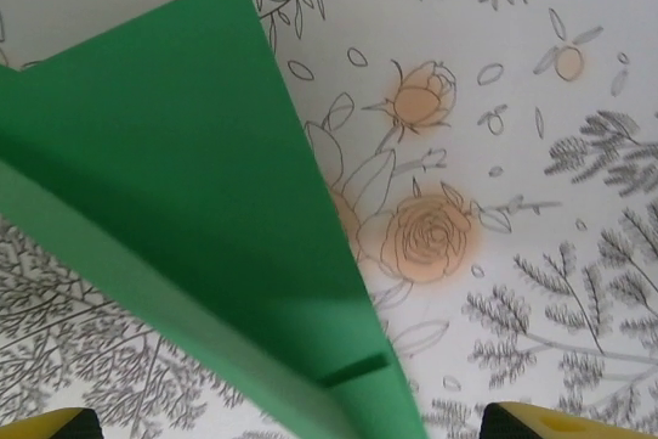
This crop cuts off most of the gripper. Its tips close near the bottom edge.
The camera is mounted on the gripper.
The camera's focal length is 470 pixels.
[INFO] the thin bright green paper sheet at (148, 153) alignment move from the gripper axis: Left 3.4 centimeters; up 4.3 centimeters.
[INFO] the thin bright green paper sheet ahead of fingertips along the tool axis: 4.4 centimeters.
